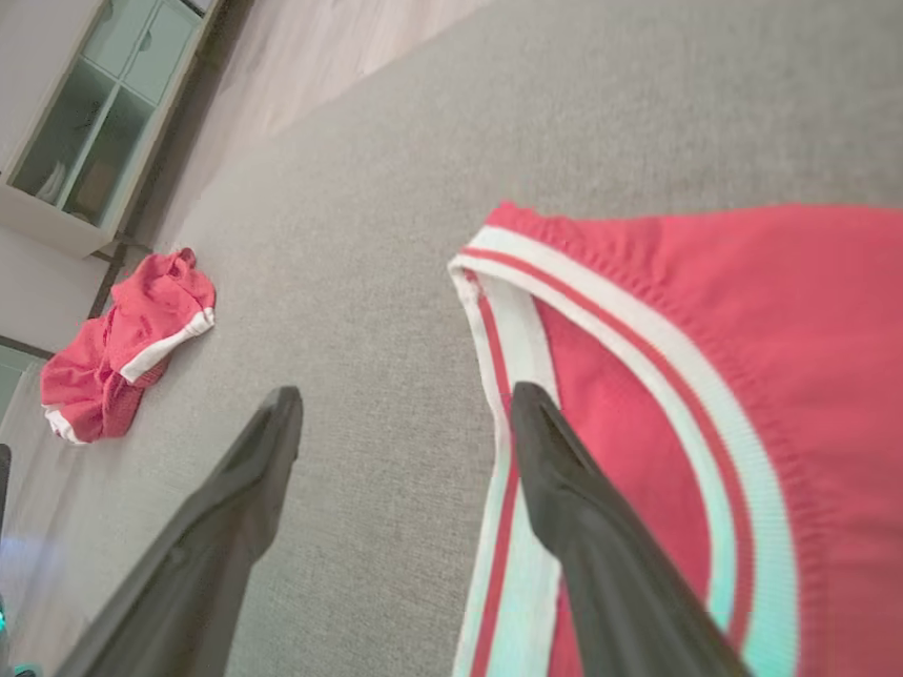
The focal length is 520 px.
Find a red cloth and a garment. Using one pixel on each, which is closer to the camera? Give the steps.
Red cloth: pixel (105, 368), depth ≈ 46.8 cm
Garment: pixel (899, 571), depth ≈ 9.6 cm
Comparison: 9.6 < 46.8
Answer: garment
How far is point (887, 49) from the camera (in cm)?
14.2
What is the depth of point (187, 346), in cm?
43.1
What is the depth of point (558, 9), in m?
0.258
